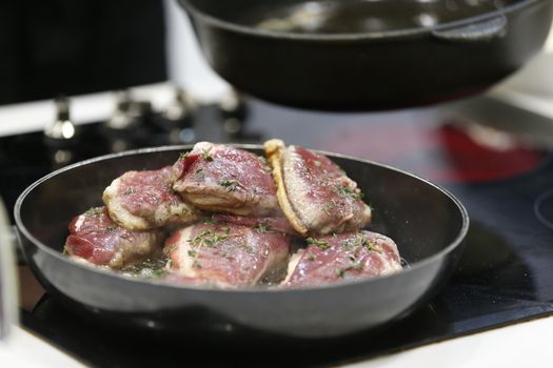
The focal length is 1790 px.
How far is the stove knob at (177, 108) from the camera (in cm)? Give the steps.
Edge pixels: (177, 86), (177, 128)
Actual size ~ 3.5 cm
Size in the image = 128 - 86 = 42 px
Depth = focal length * actual size / size in the image = 1790 * 3.5 / 42 = 149.2 cm
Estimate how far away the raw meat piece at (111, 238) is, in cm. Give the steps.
Edge pixels: (71, 221), (148, 255)
Actual size ~ 5.4 cm
Size in the image = sqrt((148 - 71)**2 + (255 - 221)**2) = 84 px
Depth = focal length * actual size / size in the image = 1790 * 5.4 / 84 = 115.1 cm
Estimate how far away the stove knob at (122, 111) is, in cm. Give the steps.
Edge pixels: (124, 90), (124, 129)
Actual size ~ 3.2 cm
Size in the image = 129 - 90 = 39 px
Depth = focal length * actual size / size in the image = 1790 * 3.2 / 39 = 146.9 cm
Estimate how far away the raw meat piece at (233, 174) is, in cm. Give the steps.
Edge pixels: (172, 171), (275, 185)
Actual size ~ 6.7 cm
Size in the image = sqrt((275 - 172)**2 + (185 - 171)**2) = 104 px
Depth = focal length * actual size / size in the image = 1790 * 6.7 / 104 = 115.3 cm
